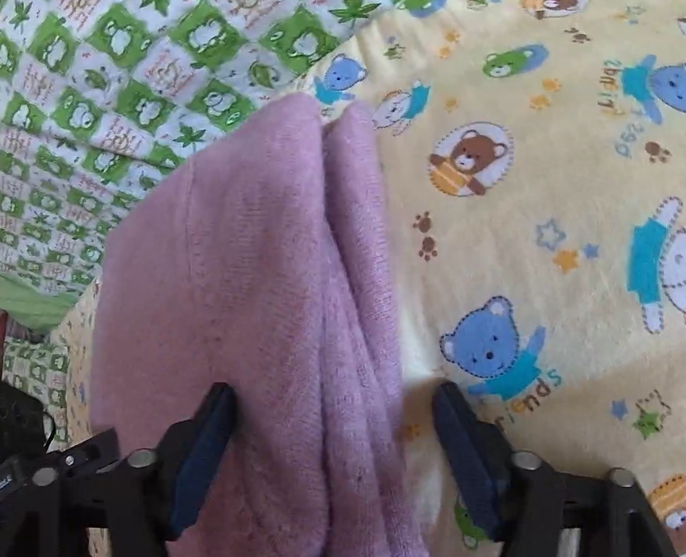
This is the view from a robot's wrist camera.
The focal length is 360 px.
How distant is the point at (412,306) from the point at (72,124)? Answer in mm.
approximately 288 millimeters
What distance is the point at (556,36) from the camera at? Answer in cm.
approximately 9.7 centimeters
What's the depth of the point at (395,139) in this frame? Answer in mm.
approximately 140 millimeters
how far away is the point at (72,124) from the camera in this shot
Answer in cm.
approximately 20.7 centimeters
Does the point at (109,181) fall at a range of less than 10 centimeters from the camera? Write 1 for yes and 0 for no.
0
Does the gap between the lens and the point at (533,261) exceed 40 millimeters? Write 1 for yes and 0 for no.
1
